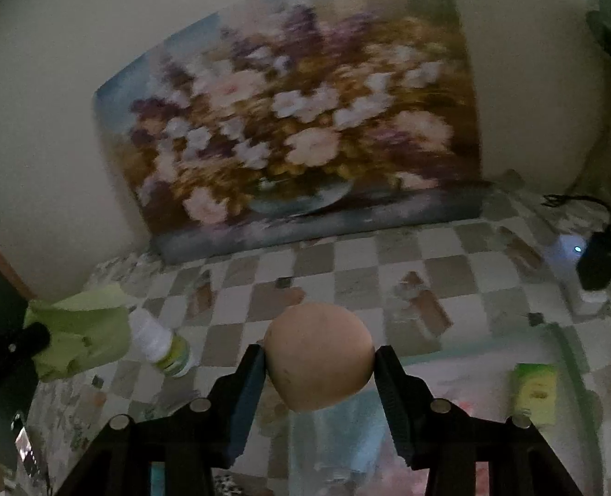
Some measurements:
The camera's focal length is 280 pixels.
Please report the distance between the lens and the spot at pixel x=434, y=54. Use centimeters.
~27.8 cm
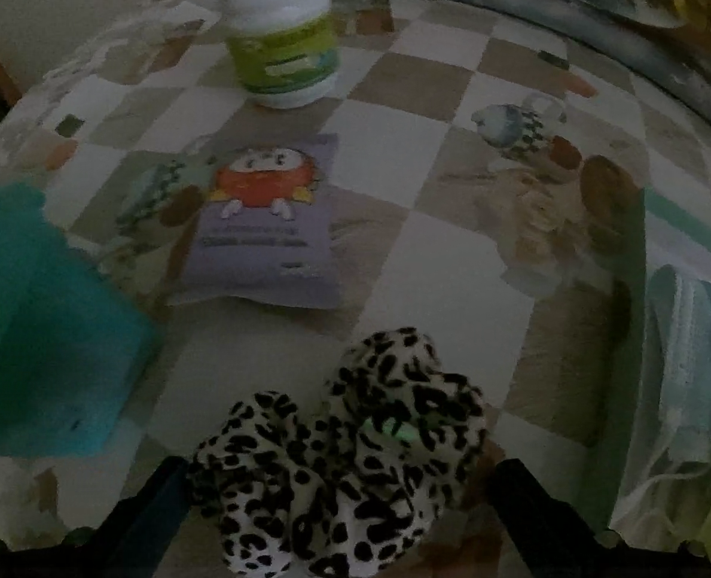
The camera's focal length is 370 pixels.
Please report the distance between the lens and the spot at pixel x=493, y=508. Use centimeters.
~10.3 cm
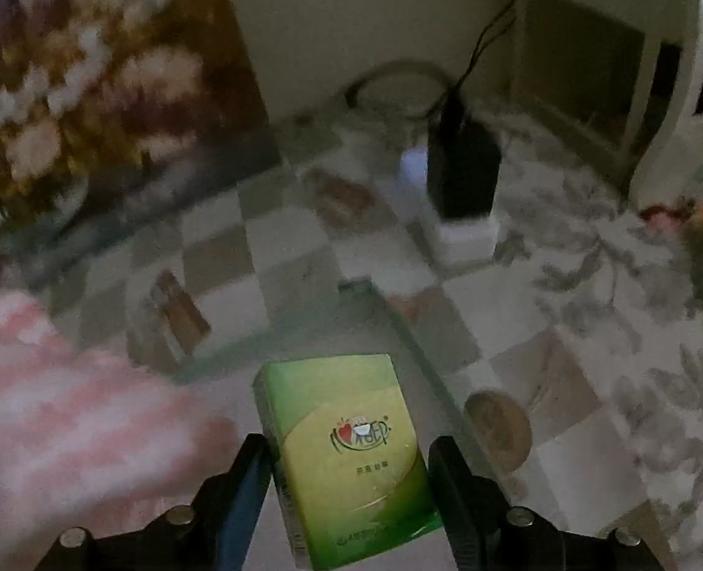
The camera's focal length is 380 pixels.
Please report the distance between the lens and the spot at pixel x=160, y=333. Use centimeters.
~27.1 cm
